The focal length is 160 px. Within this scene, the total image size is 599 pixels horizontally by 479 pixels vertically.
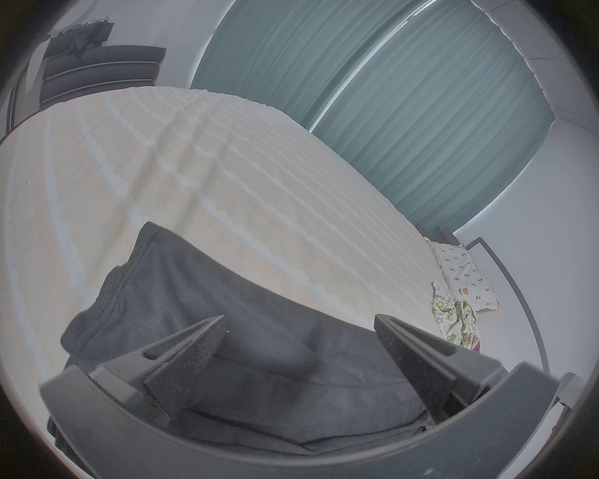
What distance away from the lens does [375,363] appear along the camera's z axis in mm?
165

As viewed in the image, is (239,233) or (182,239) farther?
(239,233)

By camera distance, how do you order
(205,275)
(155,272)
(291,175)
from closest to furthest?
(155,272)
(205,275)
(291,175)

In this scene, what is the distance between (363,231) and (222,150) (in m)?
0.381

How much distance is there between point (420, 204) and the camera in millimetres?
1356

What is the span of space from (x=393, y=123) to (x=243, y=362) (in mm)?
1648

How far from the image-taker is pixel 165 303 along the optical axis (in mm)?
91

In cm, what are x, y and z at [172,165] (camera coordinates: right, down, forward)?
(-17.4, -10.3, 17.7)

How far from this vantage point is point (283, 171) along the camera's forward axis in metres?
0.354

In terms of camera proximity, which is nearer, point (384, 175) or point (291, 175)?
point (291, 175)

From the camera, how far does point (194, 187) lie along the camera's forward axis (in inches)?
7.04

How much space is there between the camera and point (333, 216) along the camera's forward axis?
1.172ft

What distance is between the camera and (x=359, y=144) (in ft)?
4.064

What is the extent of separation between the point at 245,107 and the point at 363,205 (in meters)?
0.671

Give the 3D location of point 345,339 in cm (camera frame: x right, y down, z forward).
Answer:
(5.5, 11.7, 16.5)

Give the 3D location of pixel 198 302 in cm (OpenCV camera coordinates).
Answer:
(-7.7, 4.8, 10.8)

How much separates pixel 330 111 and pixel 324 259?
145.2 centimetres

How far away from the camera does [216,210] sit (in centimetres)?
18.3

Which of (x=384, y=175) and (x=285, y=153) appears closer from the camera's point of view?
(x=285, y=153)

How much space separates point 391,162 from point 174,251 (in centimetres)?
161.9

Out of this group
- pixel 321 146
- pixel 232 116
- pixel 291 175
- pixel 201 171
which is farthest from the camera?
pixel 321 146

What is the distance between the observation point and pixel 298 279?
195mm

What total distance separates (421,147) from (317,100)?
38.98 inches
